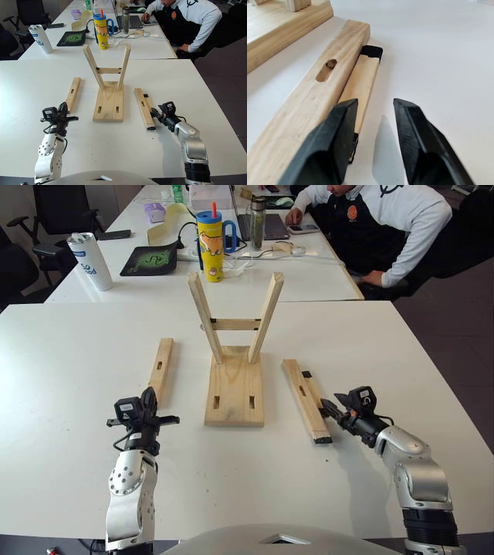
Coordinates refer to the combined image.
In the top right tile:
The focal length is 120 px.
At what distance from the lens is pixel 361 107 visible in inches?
4.01

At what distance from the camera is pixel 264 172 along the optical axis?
6.7 centimetres

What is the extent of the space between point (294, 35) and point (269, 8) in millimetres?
75

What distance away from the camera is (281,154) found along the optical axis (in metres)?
0.07

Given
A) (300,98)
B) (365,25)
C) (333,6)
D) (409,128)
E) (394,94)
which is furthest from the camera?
(333,6)

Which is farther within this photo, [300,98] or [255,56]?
[255,56]

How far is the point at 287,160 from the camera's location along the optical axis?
7.0 cm

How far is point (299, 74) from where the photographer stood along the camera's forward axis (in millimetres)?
136

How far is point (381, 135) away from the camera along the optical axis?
0.329 feet

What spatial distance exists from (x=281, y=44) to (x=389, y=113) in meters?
0.17

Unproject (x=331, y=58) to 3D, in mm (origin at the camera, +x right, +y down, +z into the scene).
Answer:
(-43, -42, 123)

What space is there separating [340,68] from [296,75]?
60 mm

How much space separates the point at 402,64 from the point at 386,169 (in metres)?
0.12

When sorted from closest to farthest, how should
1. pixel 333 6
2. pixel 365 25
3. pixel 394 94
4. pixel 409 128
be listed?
pixel 409 128 < pixel 394 94 < pixel 365 25 < pixel 333 6

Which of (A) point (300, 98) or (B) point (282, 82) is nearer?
(A) point (300, 98)

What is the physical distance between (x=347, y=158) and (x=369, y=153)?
2.2cm

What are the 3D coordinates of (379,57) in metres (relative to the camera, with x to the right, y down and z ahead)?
(0.007, -0.048, 0.138)

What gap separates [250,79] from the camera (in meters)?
0.13

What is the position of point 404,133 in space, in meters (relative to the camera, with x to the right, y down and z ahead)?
(0.020, 0.023, 0.075)

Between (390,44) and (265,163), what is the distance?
7.27 inches

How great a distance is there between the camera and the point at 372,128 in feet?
0.34

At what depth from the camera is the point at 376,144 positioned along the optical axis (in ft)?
0.32

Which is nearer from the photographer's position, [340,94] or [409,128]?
[409,128]
